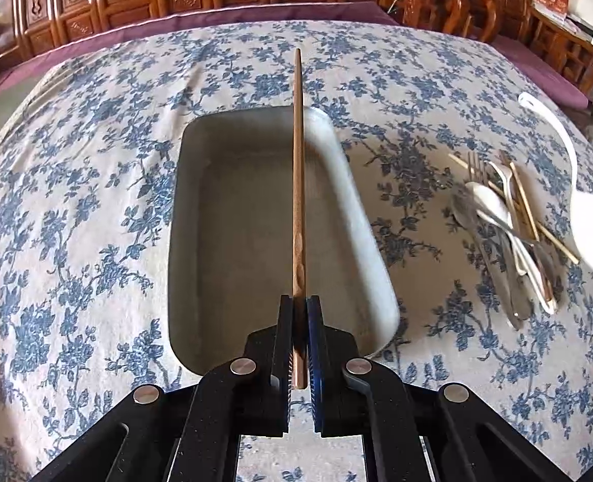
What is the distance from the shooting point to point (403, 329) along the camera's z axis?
20.6cm

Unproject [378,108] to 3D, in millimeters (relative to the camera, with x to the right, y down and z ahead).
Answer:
(100, -161, 348)

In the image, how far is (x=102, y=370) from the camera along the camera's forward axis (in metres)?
0.178

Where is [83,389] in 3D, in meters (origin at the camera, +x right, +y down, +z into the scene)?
(-0.153, 0.109, 0.168)

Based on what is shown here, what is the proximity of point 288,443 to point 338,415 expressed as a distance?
0.126 meters

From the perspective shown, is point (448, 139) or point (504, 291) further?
point (448, 139)

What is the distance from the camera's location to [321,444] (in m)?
0.164

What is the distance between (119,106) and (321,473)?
1.495ft

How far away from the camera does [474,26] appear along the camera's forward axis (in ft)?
2.260

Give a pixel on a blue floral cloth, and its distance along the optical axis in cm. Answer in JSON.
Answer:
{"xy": [72, 238], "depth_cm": 23.5}

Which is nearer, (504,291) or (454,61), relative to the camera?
(504,291)

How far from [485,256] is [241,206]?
218 mm

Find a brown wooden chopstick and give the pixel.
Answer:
[298, 197]

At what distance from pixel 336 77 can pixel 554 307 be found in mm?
381

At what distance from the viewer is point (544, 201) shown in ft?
0.921

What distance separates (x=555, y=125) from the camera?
0.383 metres

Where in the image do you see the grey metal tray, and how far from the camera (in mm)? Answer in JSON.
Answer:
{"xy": [352, 207], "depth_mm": 213}

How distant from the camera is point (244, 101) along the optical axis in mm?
345

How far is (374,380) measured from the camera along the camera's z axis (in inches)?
2.96
